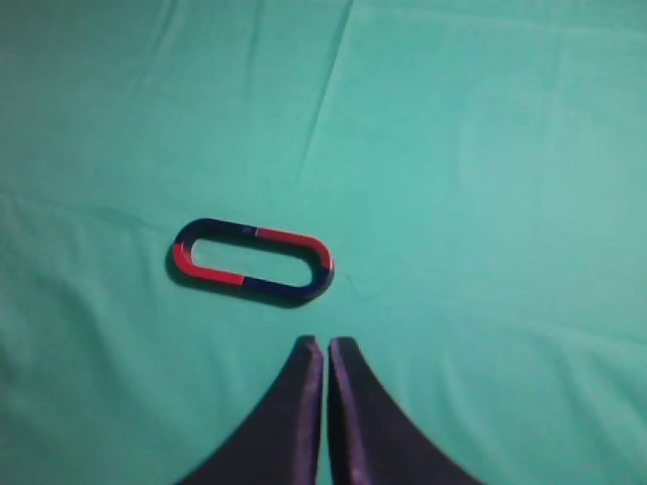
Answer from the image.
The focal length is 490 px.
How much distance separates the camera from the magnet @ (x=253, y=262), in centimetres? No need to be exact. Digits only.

51

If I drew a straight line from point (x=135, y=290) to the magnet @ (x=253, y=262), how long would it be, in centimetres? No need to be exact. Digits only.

12

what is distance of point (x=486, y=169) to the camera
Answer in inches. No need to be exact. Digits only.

20

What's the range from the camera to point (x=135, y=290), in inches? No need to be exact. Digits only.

20

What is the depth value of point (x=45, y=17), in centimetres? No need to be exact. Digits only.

66

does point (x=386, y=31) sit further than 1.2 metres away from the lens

No

